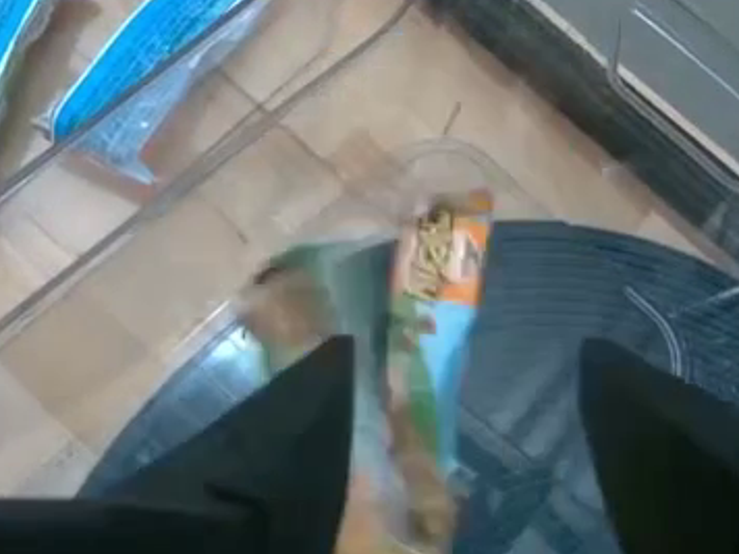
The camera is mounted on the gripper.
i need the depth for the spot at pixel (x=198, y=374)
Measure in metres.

about 0.235 metres

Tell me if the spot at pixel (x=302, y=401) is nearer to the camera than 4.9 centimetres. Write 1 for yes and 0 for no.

0

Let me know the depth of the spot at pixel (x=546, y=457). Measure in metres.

about 0.242 metres

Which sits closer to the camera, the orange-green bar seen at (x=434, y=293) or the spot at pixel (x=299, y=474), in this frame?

the spot at pixel (x=299, y=474)

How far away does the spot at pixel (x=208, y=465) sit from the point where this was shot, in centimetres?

about 6.6 centimetres

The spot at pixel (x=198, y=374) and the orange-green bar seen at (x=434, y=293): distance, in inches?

about 3.4 inches

